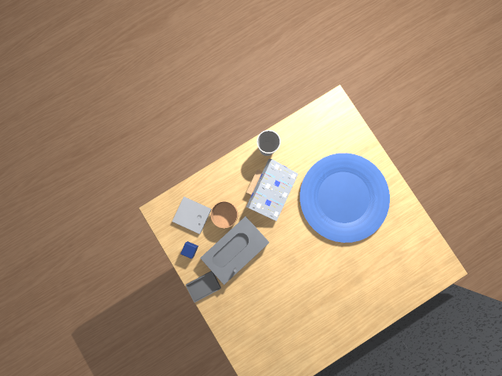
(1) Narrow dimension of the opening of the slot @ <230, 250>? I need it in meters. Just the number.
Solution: 0.044
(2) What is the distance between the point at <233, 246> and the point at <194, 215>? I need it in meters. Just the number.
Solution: 0.149
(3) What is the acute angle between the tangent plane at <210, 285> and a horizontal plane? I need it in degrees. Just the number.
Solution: 0
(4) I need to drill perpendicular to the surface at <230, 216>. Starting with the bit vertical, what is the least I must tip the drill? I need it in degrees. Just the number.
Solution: 0
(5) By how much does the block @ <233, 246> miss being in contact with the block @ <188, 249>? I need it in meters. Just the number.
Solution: 0.022
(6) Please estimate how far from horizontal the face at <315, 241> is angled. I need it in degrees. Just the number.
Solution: 0
